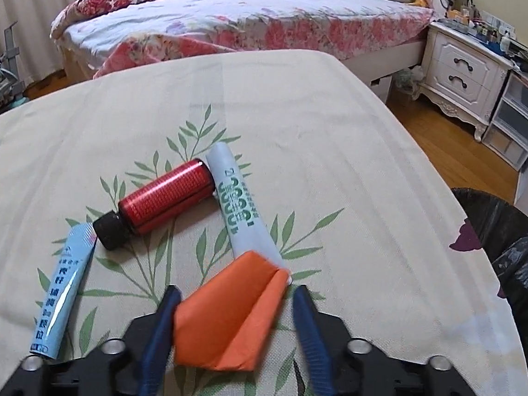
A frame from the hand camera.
The real-world width of the red bottle is close to 23 mm.
Out of the white nightstand at pixel column 448, row 65 and the red bottle, closest to the camera is the red bottle.
